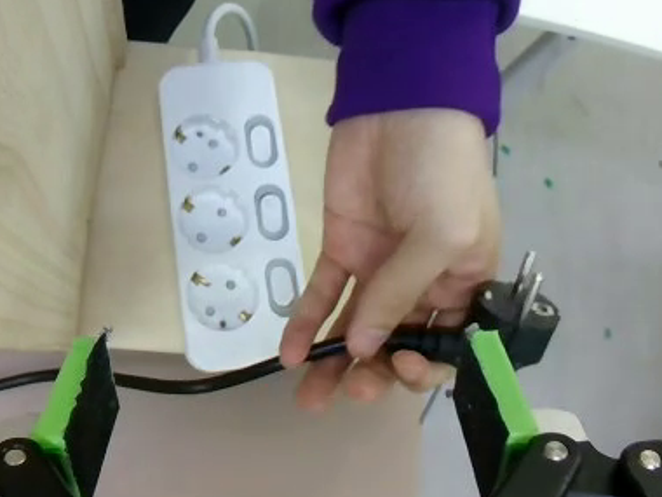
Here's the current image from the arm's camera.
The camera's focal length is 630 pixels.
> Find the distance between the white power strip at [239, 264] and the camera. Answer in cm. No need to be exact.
34 cm
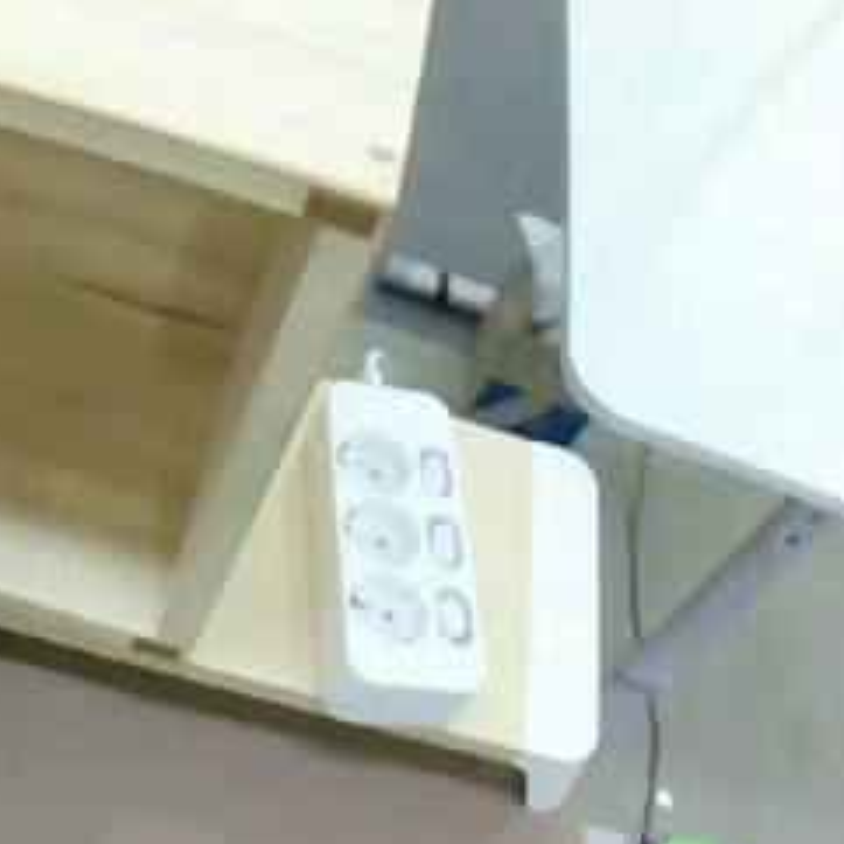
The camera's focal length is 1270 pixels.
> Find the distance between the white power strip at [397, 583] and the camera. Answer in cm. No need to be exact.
58 cm
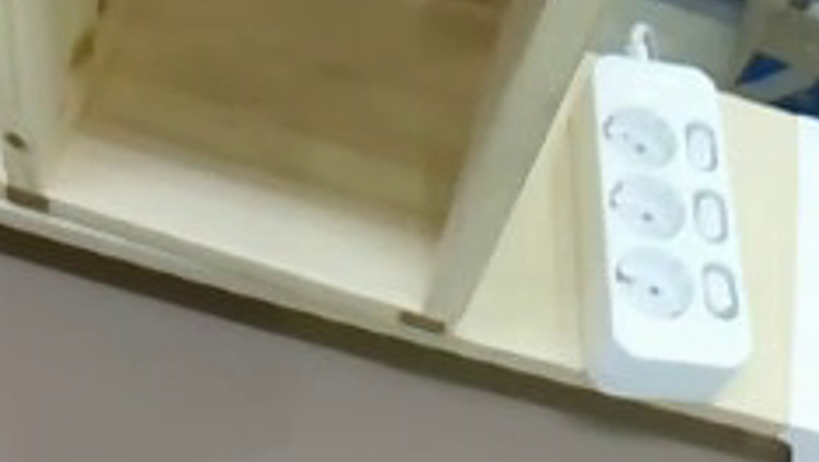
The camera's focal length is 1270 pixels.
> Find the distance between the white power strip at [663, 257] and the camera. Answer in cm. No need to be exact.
58 cm
